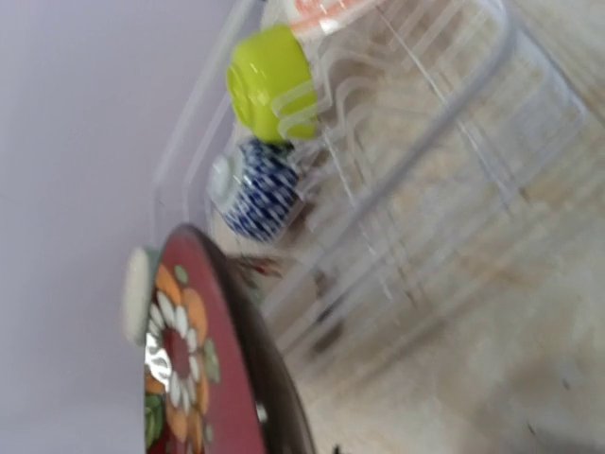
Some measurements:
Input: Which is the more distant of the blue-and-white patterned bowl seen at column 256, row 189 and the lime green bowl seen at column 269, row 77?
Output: Looks like the blue-and-white patterned bowl.
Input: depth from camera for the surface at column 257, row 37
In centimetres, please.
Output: Depth: 40.1cm.
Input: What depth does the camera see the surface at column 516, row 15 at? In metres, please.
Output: 0.292m from the camera.
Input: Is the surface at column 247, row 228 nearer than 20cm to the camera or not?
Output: no
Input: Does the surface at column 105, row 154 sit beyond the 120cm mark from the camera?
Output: no
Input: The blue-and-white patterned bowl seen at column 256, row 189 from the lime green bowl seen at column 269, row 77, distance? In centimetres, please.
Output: That's roughly 11.0cm.
